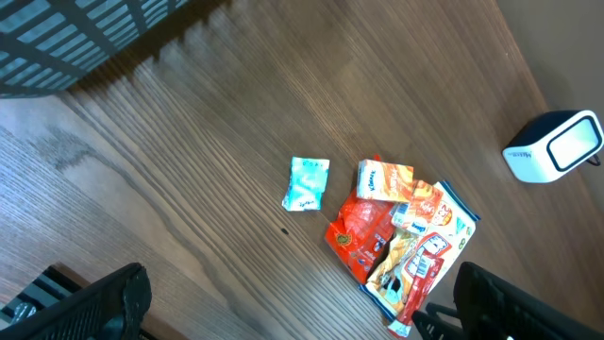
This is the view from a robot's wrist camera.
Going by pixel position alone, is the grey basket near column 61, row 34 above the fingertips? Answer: Yes.
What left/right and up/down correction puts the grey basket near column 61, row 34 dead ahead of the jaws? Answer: Approximately 161 mm left and 65 mm up.
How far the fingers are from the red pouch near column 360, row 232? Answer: I estimate 352 mm.
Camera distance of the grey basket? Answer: The depth is 204 mm.
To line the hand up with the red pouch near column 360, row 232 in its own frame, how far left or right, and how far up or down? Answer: The gripper should go 81 mm right and 196 mm down.
